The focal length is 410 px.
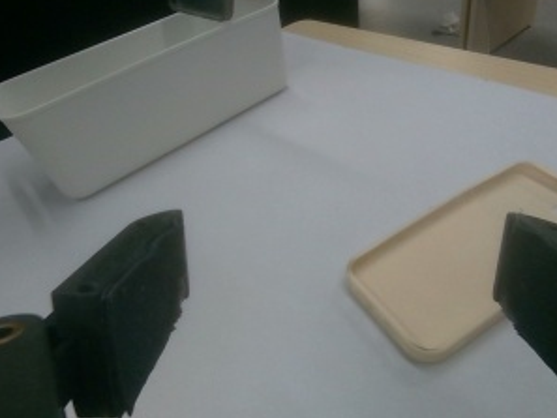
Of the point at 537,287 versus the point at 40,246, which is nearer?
the point at 537,287

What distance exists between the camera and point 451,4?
2.36m

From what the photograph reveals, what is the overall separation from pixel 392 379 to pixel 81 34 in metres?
0.88

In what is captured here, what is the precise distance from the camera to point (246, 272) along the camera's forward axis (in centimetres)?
28.2

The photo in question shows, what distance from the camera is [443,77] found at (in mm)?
420

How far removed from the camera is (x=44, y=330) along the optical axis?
0.06 metres

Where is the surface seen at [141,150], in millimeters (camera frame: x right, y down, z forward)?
(-128, -55, 391)

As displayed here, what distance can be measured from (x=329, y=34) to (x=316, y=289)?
491 millimetres

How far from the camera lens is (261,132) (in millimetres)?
412

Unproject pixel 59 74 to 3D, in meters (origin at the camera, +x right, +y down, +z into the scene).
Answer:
(-0.209, -0.130, 0.400)

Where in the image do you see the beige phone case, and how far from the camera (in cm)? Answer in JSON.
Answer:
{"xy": [486, 261], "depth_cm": 24.5}

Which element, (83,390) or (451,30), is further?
(451,30)

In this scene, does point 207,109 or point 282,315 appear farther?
point 207,109

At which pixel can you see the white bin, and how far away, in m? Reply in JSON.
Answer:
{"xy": [139, 92], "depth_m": 0.363}

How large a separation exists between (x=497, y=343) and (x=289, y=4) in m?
1.32

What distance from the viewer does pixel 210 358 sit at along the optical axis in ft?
0.79

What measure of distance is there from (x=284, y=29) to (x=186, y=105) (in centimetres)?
36.1

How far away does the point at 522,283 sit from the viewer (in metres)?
0.09

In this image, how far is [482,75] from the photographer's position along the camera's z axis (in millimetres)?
449
